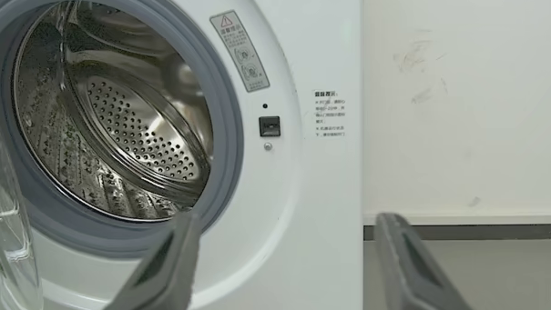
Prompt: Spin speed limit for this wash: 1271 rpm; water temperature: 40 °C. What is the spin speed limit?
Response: The spin speed limit is 1271 rpm.

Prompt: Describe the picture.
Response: A gripper's two blurry fingers are in front of an open white washing machine with an empty metal drum, beside a pale wall with a few marks.

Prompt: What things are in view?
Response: A white front-loading washing machine with its door open, a pale wall and two gripper fingers are in view.

Prompt: What's the depth to the white washing machine seen at (319, 15)? (in cm) Use a full sentence.
Response: Along the camera's viewing axis, the white washing machine seen at (319, 15) is 42.5 cm out.

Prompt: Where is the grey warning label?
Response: The grey warning label is on the front of the washing machine, next to the upper right of the drum opening.

